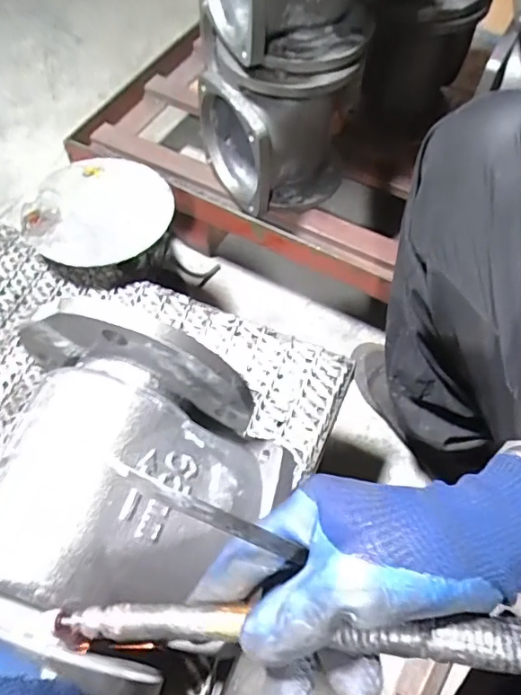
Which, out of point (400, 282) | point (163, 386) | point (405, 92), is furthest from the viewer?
point (405, 92)

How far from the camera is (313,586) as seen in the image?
0.21 m

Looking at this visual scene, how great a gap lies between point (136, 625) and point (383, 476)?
502mm

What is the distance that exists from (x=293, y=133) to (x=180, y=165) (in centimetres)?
20.2

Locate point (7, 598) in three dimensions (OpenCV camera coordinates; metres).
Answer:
(-0.135, 0.134, 0.280)

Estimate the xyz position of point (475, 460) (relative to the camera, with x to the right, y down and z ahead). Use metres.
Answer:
(0.264, 0.138, 0.643)

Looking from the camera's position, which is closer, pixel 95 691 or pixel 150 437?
pixel 95 691

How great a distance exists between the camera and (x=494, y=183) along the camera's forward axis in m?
0.35

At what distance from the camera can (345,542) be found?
0.712ft

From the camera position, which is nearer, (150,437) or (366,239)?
(150,437)

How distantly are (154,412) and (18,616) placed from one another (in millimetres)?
130

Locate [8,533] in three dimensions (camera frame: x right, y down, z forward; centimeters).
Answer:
(-13.8, 10.2, 28.7)

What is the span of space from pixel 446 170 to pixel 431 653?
306mm

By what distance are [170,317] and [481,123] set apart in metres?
0.35

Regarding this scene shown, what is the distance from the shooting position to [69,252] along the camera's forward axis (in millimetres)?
564

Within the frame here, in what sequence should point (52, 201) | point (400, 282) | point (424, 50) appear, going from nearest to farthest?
1. point (400, 282)
2. point (52, 201)
3. point (424, 50)

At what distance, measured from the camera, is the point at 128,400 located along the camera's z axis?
33.0cm

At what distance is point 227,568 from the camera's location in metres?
0.26

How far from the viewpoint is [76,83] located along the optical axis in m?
1.05

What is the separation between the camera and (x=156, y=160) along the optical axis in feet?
2.68

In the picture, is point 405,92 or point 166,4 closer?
point 405,92

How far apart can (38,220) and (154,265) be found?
0.17m

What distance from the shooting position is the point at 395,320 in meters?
0.55
